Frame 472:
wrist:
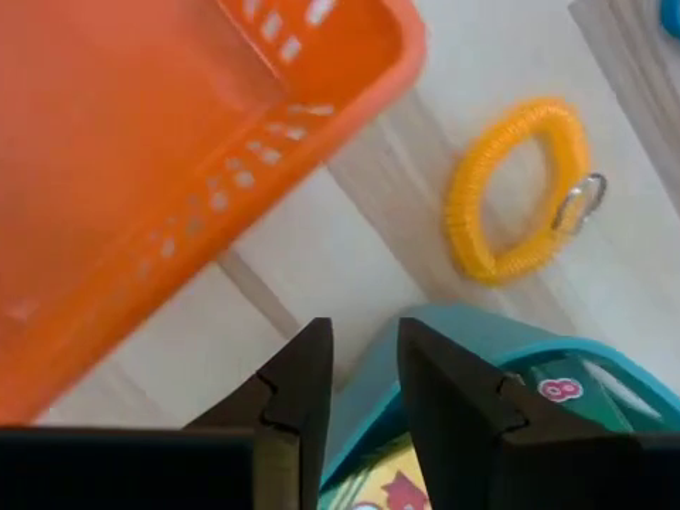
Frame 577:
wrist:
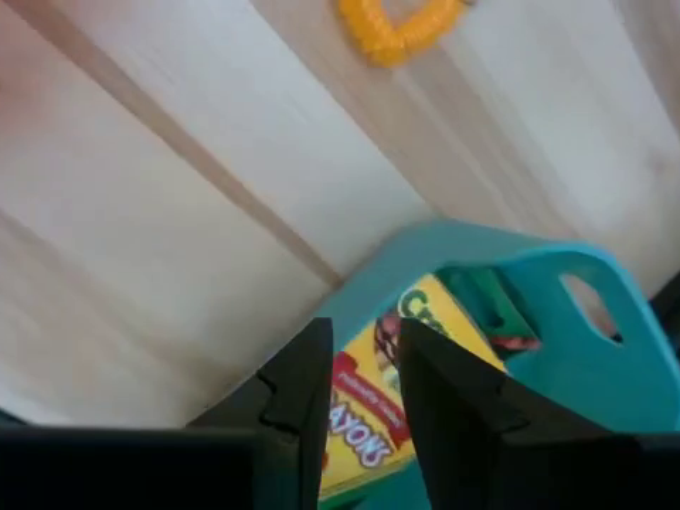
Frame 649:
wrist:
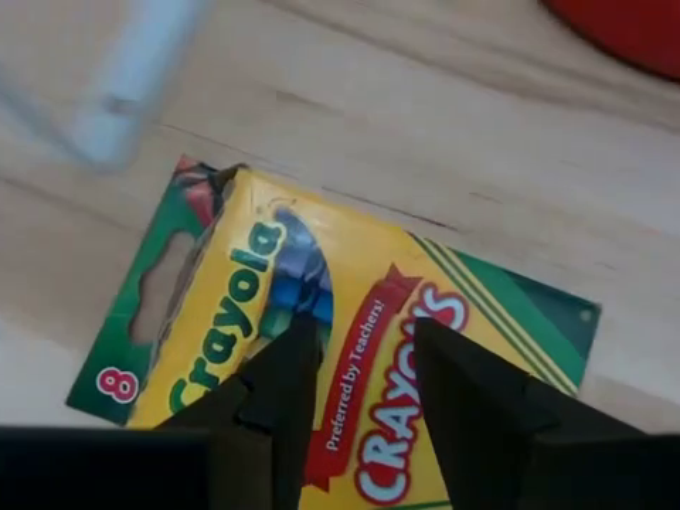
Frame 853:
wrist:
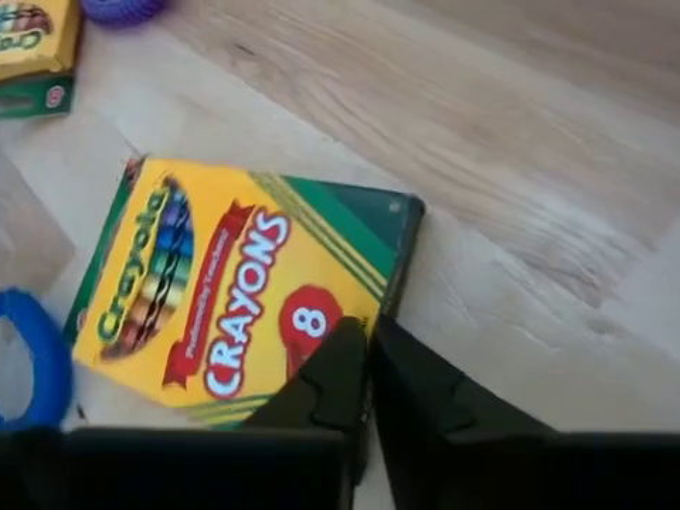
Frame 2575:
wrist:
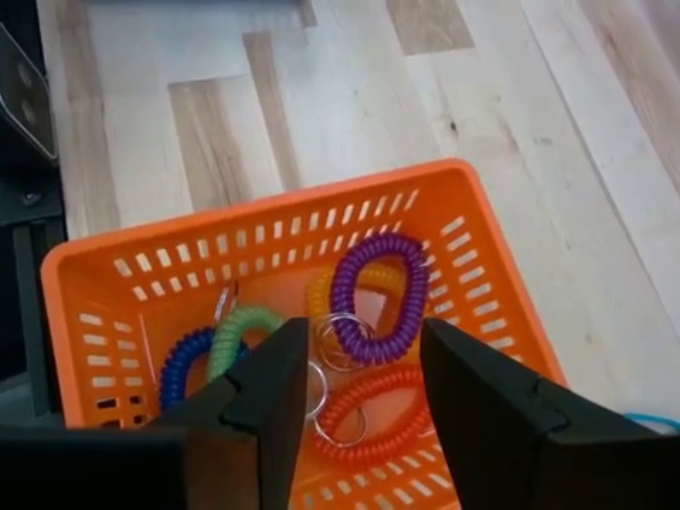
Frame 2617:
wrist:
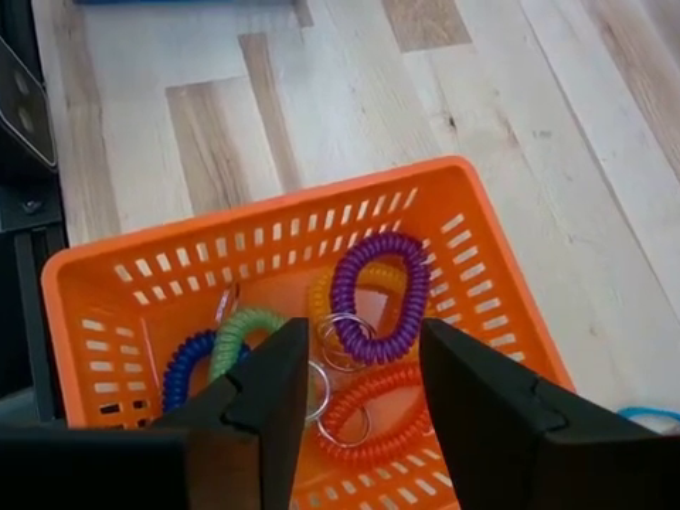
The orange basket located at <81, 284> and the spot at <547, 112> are 253 millimetres apart.
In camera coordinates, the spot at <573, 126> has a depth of 267 millimetres.
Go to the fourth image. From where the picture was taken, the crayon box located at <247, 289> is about 118 millimetres away.
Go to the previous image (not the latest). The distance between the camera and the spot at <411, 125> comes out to 250 millimetres.
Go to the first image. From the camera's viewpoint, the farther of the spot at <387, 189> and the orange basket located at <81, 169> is the spot at <387, 189>.
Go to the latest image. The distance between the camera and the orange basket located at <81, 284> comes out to 146 millimetres.
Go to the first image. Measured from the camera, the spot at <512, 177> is 152 millimetres away.
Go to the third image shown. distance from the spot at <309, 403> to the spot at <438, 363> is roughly 26 millimetres
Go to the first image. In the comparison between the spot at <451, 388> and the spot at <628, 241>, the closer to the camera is the spot at <451, 388>.
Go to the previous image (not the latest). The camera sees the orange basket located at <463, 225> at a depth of 182 millimetres.
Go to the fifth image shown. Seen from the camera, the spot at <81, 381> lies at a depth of 131 millimetres.
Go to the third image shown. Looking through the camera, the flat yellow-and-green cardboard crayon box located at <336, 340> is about 101 millimetres away.
